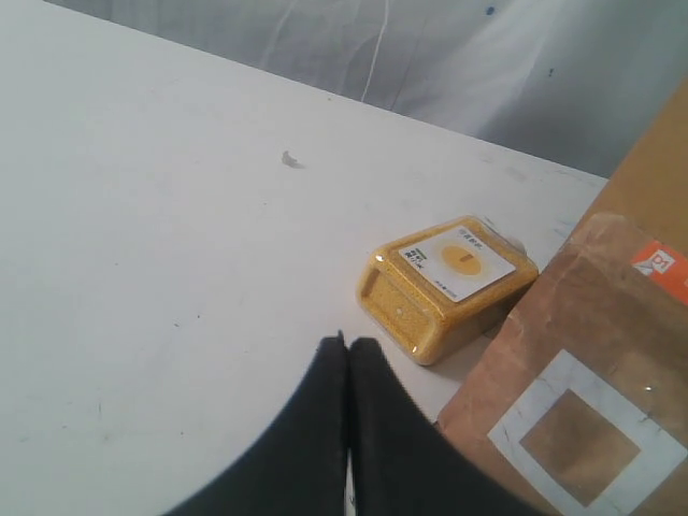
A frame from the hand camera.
Not the pixel distance, the real one: how far is the spot at pixel (263, 313) from the table at (162, 269) (millimeters)? Roughly is fine. Answer in a sentence. -> The segment joining the spot at pixel (263, 313) and the table at (162, 269) has a length of 78 mm.
Not the pixel distance, the real one: how far is the spot at pixel (664, 144) from the spot at pixel (273, 30) (millimeters)? Roughly is fine. Answer in a sentence. -> The segment joining the spot at pixel (664, 144) and the spot at pixel (273, 30) has a length of 626 mm.
Not the pixel distance, the real one: how far is the spot at pixel (292, 202) from the spot at pixel (599, 479) (millimeters)? Roughly is fine. Answer in a sentence. -> The segment joining the spot at pixel (292, 202) and the spot at pixel (599, 479) has a length of 325 mm.
